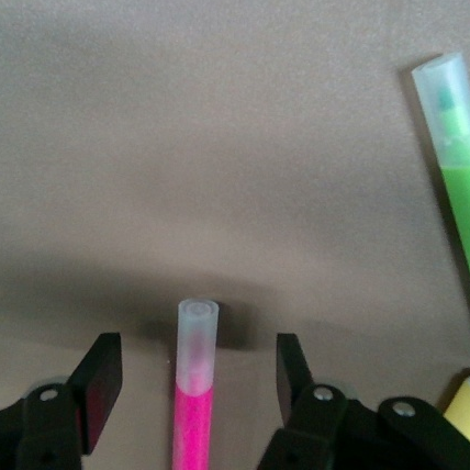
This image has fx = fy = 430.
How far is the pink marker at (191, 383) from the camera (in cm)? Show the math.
Actual span ≈ 1.6 cm
Opposite edges: (175, 383), (214, 385)
Apparent span = sqrt((214 - 175)^2 + (385 - 383)^2) = 39 px
Depth = focal length * actual span / apparent span = 430 * 1.6 / 39 = 17.6 cm
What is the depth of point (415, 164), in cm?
15.4
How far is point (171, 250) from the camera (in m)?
0.163
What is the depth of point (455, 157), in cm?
14.3
